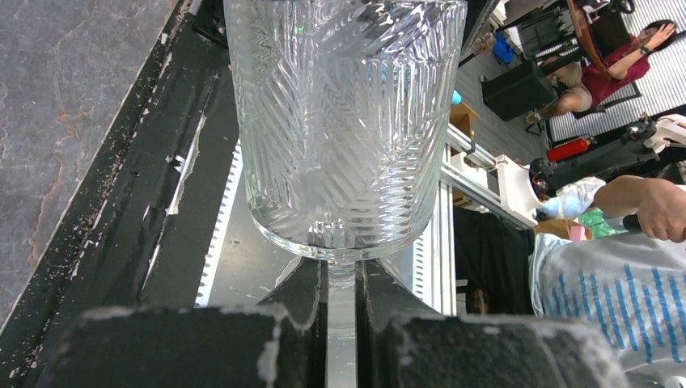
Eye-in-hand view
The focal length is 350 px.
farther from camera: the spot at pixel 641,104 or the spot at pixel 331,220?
The spot at pixel 641,104

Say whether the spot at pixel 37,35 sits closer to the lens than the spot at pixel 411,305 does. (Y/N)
N

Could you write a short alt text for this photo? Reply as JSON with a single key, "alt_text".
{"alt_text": "Close-up from a gripper's camera of a clear, patterned glass between dark jaws, with people in a workspace at the right."}

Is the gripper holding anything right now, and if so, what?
Yes, its dark jaws are closed around the narrow part of a clear, textured glass.

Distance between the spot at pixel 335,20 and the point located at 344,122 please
1 inch

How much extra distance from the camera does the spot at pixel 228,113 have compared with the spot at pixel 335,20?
16 inches

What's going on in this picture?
A black gripper holds a clear, ridged glass above a worn dark surface and metal strips, while one person stands nearby and another sits in the background of a cluttered room.

